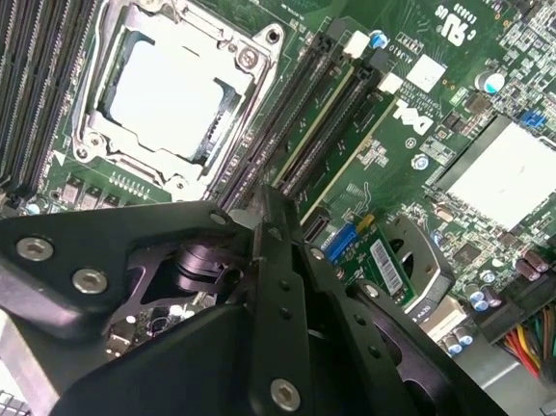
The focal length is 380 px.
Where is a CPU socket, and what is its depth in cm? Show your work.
Position in the image: (171, 91)
Endpoints: (87, 74), (251, 119)
Size in the image = sqrt((251 - 87)^2 + (119 - 74)^2) = 170 px
True size: about 7.7 cm
Depth = focal length * true size / size in the image = 380 * 7.7 / 170 = 17.2 cm
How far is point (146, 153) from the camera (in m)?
0.19
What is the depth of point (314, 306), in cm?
10.9
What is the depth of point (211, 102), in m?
0.17
